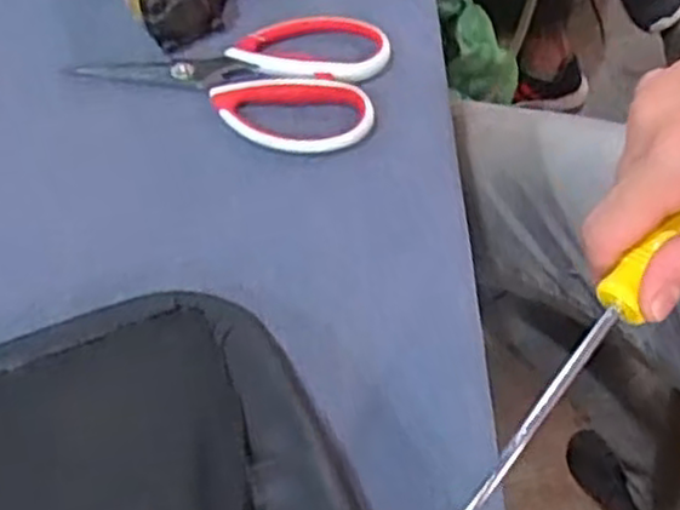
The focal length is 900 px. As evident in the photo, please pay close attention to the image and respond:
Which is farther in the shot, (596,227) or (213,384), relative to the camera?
(213,384)

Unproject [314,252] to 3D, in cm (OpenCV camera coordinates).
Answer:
(-1.2, -0.2, 47.6)

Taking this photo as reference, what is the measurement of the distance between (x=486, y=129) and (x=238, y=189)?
211mm

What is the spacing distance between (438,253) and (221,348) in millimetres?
127

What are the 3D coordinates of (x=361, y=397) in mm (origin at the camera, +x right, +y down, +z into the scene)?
(11, 66, 422)

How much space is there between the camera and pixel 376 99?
522mm

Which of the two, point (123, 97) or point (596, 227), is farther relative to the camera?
point (123, 97)

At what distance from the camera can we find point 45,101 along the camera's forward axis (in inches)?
22.52

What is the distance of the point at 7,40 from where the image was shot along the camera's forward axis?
23.73 inches

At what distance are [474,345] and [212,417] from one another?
13.0 centimetres

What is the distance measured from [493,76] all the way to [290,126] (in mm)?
410

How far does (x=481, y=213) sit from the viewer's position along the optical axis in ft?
1.96

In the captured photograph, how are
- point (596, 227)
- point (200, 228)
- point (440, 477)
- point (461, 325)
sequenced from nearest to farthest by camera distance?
point (596, 227)
point (440, 477)
point (461, 325)
point (200, 228)

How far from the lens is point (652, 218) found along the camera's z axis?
1.101ft

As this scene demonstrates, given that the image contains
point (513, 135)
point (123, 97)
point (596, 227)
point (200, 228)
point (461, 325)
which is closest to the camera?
point (596, 227)

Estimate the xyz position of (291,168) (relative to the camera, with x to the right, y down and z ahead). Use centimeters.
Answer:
(-2.5, -4.8, 50.2)

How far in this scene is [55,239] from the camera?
521mm

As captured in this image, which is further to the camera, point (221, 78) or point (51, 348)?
point (221, 78)

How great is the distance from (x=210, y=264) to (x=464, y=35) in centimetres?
44.1

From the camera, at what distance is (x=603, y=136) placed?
0.60 meters

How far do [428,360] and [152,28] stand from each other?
0.881 feet

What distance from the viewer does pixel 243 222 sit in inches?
19.27

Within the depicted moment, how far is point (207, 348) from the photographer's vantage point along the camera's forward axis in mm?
410
